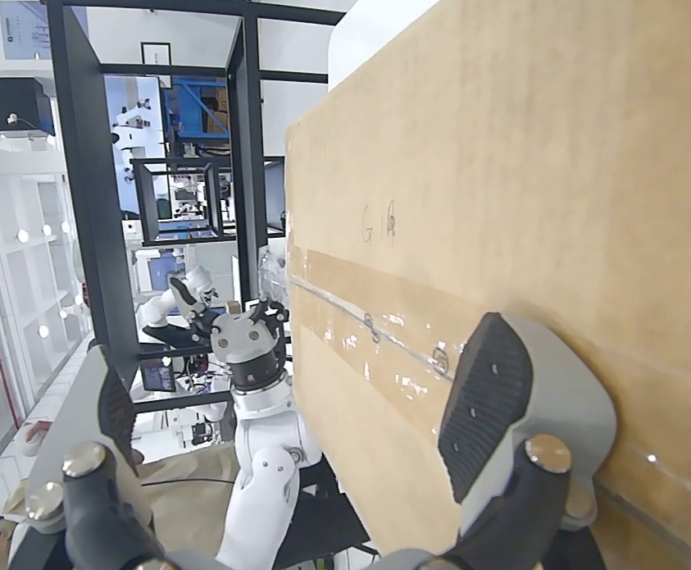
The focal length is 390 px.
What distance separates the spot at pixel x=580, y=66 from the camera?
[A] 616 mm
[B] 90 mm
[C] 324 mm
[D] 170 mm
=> B
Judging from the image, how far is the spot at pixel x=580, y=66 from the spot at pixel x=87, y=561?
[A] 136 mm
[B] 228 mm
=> A
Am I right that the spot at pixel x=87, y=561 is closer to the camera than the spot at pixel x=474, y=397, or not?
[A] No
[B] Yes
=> B
